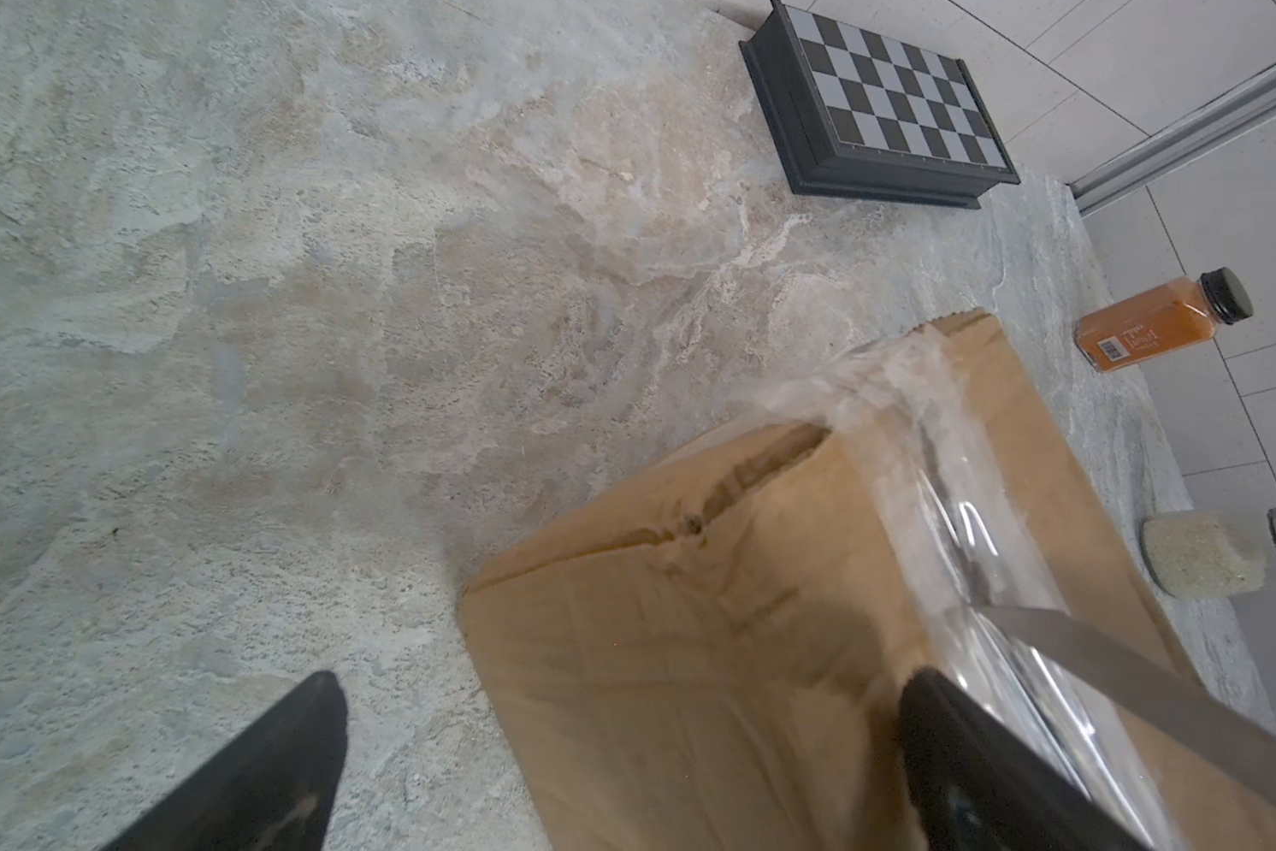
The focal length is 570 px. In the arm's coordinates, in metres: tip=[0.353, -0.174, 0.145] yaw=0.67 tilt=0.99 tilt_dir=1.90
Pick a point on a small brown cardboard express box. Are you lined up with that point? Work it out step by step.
Small brown cardboard express box: pixel (696, 635)
Where the gripper would land, going straight down: (438, 684)
Error right in the picture ≈ 0.012 m
Error up in the picture ≈ 0.010 m
Picture right, in the arm's axes = (cos(yaw), sin(yaw)) = (cos(0.67), sin(0.67)) = (0.784, 0.621)
Picture up, in the arm's axes = (-sin(yaw), cos(yaw)) = (-0.621, 0.784)
Move = error right × picture right + error up × picture up = 0.012 × (0.784, 0.621) + 0.010 × (-0.621, 0.784) = (0.003, 0.015) m
Target = tip + move = (0.353, -0.174) + (0.003, 0.015) = (0.356, -0.159) m
Length of the move = √(0.003² + 0.015²) = 0.015 m
Lined up (within 0.02 m)? 0.015 < 0.02, so yes
